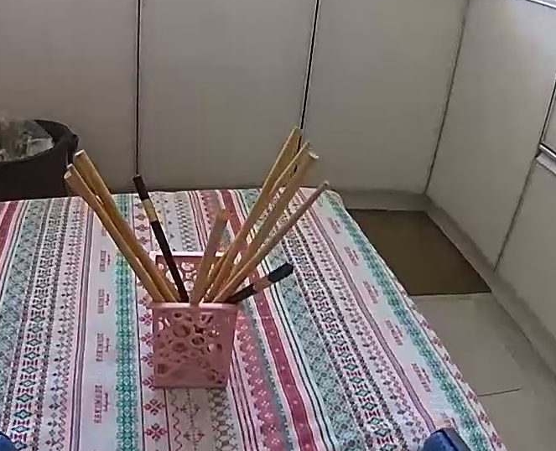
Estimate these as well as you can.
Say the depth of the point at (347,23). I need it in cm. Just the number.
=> 116.9
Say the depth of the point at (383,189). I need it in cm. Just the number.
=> 144.3
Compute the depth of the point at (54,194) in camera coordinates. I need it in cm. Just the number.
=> 98.5
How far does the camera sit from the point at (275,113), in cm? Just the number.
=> 124.8
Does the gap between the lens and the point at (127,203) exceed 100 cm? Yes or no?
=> no
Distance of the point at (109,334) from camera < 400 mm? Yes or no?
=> no
